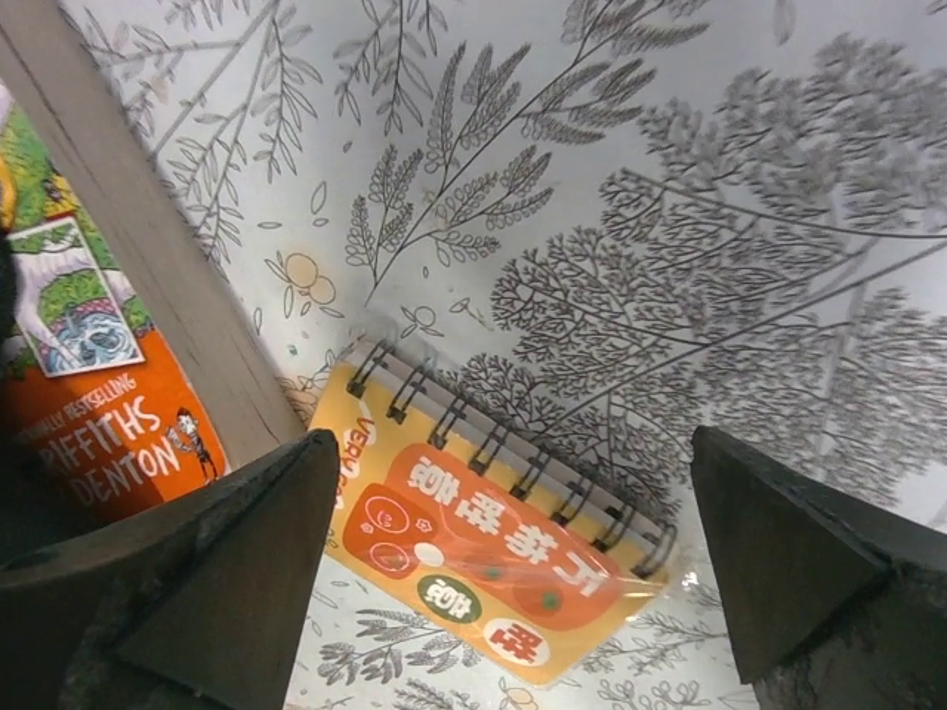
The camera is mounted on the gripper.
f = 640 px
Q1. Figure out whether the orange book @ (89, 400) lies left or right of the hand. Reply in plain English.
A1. left

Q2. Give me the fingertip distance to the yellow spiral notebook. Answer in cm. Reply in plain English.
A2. Around 4.2 centimetres, I'd say.

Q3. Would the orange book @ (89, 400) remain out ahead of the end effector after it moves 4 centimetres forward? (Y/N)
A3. N.

